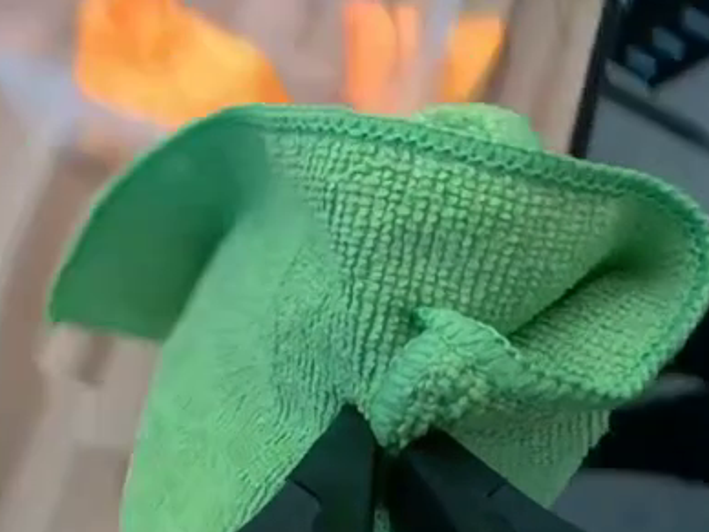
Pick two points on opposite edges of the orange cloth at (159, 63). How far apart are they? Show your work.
Actual size ≈ 14.1 cm
Edges: (75, 63), (269, 63)
Size in the image = 269 - 75 = 194 px
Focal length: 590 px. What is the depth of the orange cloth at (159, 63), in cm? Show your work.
Distance = focal length · actual size / size in the image = 590 · 14.1 / 194 = 42.9 cm
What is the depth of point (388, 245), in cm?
10.6
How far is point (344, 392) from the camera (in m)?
0.109
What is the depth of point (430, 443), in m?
0.087
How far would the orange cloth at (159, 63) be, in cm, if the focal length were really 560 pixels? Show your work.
Distance = focal length · actual size / size in the image = 560 · 14.1 / 194 = 40.7 cm
